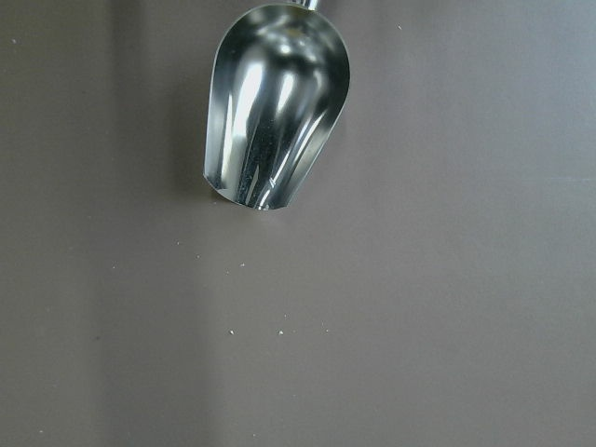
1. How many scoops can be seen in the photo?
Just one
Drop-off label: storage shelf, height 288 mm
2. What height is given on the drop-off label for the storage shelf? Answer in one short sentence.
The label gives a height of 288 mm.
3. Please tell me the depth of the spot at (453, 306) as seen from the camera. Answer in a sentence.
The camera is separated from the spot at (453, 306) by 13.9 inches.
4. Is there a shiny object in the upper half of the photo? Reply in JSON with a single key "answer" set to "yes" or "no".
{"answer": "yes"}
5. What distance separates the metal scoop at (275, 103) from the camera? Answer in a sentence.
Seen from the camera, the metal scoop at (275, 103) lies at a depth of 12.3 inches.
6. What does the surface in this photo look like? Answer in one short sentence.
It is a flat, plain, dark greyish-brown surface with a few tiny pale specks.
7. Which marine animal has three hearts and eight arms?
An octopus
8. Depth reading at the spot at (321, 59)? Tell me briefly.
The depth at the spot at (321, 59) is 12.0 inches.
